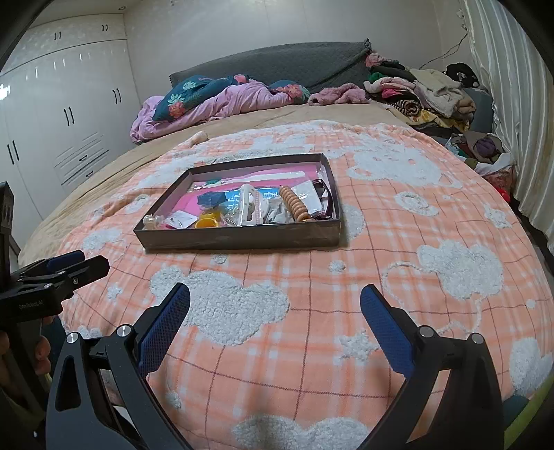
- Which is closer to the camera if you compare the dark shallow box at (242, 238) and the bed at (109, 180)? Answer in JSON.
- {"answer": "dark shallow box"}
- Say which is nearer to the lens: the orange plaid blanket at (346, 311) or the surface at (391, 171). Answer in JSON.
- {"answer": "orange plaid blanket at (346, 311)"}
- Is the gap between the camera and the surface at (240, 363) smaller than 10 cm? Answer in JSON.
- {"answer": false}
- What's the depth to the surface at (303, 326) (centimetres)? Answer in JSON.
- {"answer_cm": 18.4}
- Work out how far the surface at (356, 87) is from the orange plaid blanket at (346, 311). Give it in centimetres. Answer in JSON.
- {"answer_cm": 174.5}
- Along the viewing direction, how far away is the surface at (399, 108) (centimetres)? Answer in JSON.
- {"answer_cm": 117.1}
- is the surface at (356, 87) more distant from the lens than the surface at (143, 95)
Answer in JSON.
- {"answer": false}
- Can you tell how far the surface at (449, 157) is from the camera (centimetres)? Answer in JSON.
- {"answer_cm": 40.3}
